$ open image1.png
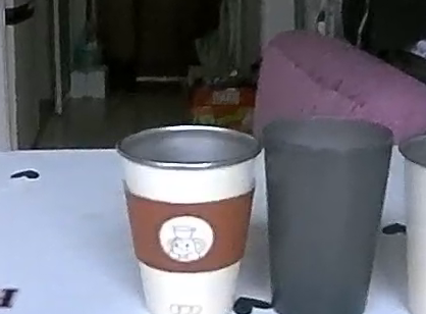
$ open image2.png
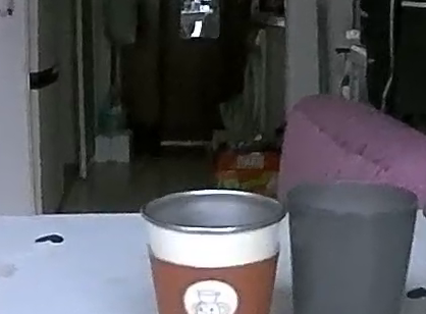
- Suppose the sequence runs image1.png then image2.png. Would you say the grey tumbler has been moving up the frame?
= no
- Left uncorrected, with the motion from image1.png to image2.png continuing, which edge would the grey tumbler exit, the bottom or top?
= bottom
